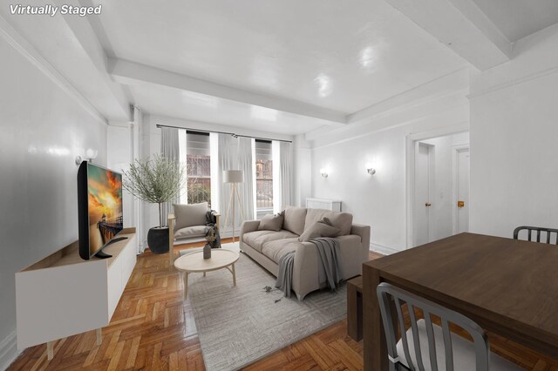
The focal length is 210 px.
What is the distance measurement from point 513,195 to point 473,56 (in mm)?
1489

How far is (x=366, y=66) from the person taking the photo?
2.66m

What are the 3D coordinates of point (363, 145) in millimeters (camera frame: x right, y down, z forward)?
(1728, -833, 4379)

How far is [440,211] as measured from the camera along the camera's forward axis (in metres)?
4.18

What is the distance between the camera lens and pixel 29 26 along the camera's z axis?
5.03ft

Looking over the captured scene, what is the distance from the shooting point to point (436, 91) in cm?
301

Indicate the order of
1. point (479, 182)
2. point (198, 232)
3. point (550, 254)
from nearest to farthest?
1. point (550, 254)
2. point (479, 182)
3. point (198, 232)

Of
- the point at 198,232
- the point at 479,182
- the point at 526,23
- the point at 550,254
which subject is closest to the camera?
the point at 550,254

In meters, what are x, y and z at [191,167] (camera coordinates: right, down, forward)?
(-1.99, -0.41, 4.85)

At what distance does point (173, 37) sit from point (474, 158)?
3538 mm

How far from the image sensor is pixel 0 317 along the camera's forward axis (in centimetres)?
150

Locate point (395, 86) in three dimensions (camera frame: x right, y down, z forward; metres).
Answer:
(1.76, -1.50, 3.22)

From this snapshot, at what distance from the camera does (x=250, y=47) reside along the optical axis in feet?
7.46

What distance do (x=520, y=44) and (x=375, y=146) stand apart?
2.18 m

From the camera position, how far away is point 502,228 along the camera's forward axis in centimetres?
229

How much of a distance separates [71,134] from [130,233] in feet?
4.45

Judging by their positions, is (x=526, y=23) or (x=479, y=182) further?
(x=479, y=182)

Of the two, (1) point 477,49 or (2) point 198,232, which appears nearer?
(1) point 477,49

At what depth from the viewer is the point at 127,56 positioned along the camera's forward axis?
2.43 m

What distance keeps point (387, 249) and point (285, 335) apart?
9.46 ft

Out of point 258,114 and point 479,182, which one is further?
point 258,114

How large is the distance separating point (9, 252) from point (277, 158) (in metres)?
4.96

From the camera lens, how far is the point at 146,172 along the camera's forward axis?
3510 millimetres
